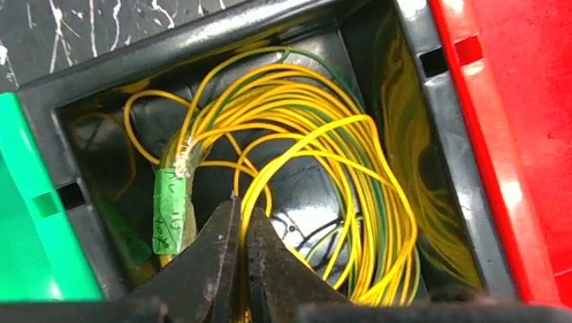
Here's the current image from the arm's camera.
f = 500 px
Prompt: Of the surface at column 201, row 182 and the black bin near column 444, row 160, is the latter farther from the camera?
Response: No

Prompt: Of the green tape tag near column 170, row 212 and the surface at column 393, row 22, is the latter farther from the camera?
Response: No

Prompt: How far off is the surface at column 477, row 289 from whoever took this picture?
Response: About 16 centimeters.

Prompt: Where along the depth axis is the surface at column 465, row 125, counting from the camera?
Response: The surface at column 465, row 125 sits about 15 centimeters away.

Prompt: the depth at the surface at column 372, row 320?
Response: 3 centimeters.

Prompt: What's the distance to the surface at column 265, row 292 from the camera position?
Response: Close to 8 centimeters.

